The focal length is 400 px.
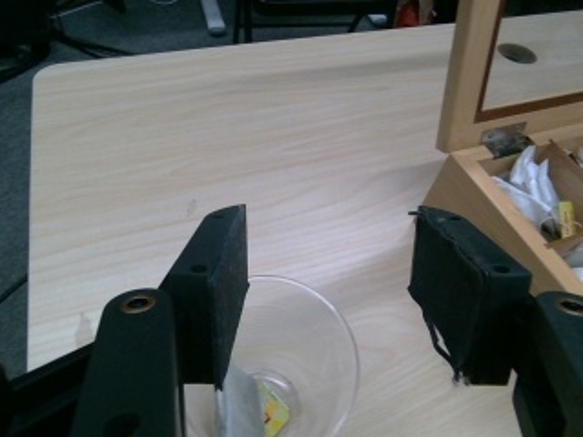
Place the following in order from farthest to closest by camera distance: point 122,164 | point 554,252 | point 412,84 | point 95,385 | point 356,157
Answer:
point 412,84
point 356,157
point 122,164
point 554,252
point 95,385

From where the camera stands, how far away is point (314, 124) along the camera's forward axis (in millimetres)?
376

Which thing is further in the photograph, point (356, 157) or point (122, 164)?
point (356, 157)

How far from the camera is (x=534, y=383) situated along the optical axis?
2.70 inches

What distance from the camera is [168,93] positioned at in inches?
15.30

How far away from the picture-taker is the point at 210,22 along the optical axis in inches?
65.64

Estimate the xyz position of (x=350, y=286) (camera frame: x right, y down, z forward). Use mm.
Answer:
(41, 47, 273)

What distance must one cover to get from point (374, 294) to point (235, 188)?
0.447 feet

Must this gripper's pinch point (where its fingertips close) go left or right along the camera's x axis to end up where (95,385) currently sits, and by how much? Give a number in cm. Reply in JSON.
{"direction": "left", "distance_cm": 3.7}

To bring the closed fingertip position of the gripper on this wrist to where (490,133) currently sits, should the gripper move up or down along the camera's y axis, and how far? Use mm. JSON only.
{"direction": "up", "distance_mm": 65}

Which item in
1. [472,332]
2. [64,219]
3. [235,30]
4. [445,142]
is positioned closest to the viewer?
[472,332]

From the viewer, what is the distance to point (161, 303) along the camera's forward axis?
0.069m

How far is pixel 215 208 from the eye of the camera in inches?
12.06

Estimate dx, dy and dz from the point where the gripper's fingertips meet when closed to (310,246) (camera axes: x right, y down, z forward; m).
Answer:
(0.002, 0.013, 0.178)

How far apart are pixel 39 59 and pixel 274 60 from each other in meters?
1.430

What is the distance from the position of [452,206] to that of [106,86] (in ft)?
1.109

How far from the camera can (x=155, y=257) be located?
27.6cm

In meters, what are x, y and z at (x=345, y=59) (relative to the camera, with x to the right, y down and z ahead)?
(0.062, -0.184, 0.454)

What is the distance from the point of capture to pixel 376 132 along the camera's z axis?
37.7cm

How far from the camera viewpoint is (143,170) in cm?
32.5

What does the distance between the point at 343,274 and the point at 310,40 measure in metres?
0.318

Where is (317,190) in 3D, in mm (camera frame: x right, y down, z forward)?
(22, -23, 326)

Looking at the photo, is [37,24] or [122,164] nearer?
[122,164]

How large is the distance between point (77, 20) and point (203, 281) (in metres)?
2.020

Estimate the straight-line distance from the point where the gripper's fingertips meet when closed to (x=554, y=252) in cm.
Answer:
16.4

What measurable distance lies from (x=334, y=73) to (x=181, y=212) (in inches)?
9.47
